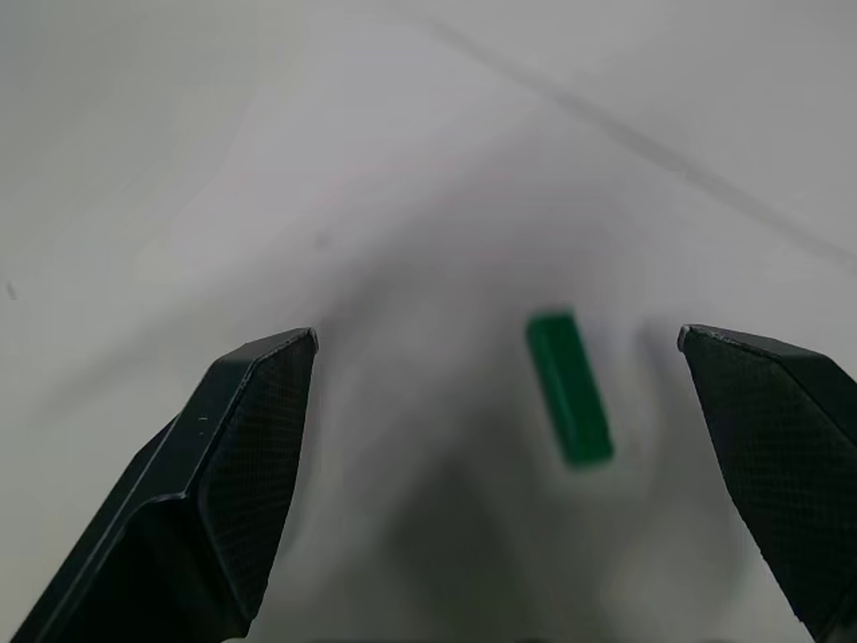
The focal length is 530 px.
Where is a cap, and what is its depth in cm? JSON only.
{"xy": [568, 387], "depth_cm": 11.4}
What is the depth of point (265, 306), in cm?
12.0
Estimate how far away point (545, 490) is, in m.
0.104
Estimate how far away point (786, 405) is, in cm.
7.1
